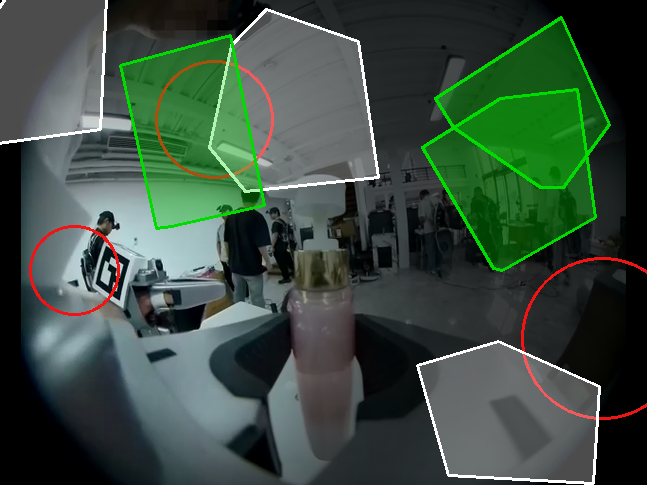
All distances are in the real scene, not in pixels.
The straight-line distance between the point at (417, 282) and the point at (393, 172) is 229 centimeters.
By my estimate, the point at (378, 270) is 275 centimeters from the camera.
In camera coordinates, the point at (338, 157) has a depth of 303 centimeters.
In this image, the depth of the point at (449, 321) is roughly 116 centimeters.
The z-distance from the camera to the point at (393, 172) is 275 centimeters.
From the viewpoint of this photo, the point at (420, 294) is 183 centimeters away.
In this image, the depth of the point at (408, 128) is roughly 218 centimeters.
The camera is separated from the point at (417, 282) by 218 centimeters.
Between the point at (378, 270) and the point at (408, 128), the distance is 298 centimeters.
